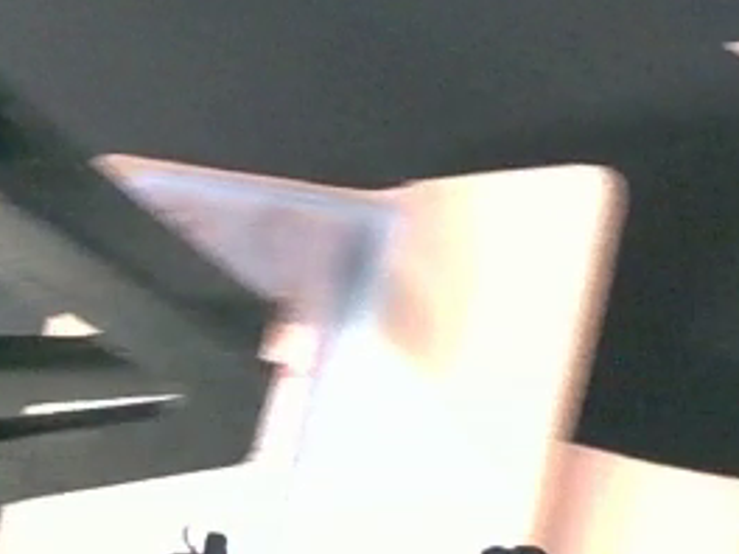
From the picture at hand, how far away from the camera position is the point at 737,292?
0.666 ft

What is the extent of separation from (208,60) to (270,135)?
0.094 feet

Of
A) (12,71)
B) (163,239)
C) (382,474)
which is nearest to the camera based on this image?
(163,239)

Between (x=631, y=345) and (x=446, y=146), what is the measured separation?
0.189 ft

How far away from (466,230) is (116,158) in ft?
0.34

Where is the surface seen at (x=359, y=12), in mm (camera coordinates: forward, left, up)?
(249, 2, 61)

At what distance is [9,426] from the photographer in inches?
5.91

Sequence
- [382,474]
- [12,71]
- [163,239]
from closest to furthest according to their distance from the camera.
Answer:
[163,239] → [382,474] → [12,71]

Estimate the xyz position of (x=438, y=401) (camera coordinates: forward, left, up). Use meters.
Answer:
(0.213, -0.013, -0.024)

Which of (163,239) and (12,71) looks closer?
(163,239)

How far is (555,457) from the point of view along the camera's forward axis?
0.681ft

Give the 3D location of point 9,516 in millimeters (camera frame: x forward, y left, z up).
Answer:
(267, 88, -58)

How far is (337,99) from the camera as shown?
24.8cm

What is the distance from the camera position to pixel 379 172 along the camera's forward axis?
0.24 m

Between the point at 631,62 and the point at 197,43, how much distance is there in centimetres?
10.8

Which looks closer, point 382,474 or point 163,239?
point 163,239

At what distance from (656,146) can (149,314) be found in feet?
0.37

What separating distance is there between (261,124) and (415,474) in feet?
0.30

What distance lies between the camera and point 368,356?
22.1 centimetres

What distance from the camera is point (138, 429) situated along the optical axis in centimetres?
15.3

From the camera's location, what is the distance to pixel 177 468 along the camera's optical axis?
156mm

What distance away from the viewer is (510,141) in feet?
0.75

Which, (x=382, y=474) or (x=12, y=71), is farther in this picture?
(x=12, y=71)
